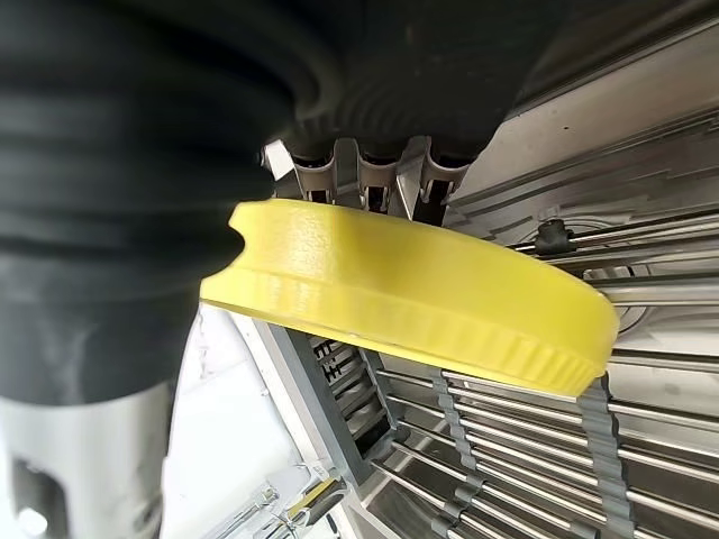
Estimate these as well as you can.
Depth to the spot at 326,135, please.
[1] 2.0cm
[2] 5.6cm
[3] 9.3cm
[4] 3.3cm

3

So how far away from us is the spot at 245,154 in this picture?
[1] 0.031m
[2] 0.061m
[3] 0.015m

2

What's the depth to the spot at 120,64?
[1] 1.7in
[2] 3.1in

1

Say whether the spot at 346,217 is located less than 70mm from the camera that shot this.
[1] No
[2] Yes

1

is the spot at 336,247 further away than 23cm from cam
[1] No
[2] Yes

1

